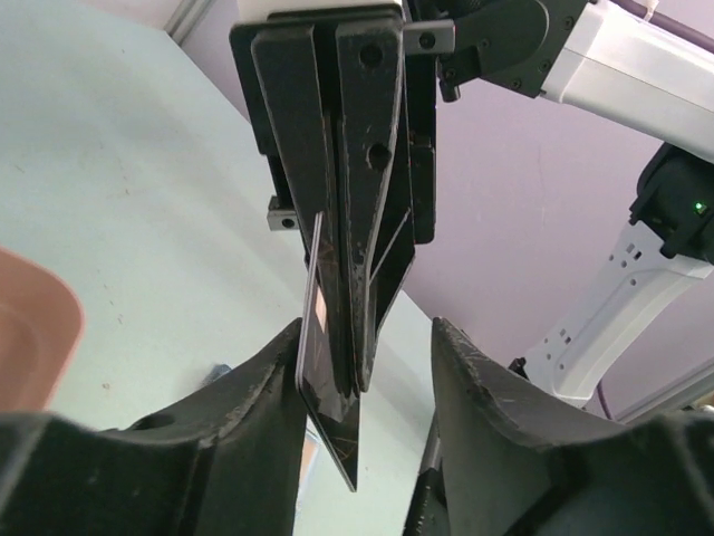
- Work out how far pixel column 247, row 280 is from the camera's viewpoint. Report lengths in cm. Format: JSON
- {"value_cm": 49.9}
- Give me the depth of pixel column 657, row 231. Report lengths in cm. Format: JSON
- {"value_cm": 38.1}
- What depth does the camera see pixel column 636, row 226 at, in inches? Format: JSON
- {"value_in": 15.7}
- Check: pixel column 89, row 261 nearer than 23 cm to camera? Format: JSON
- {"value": false}
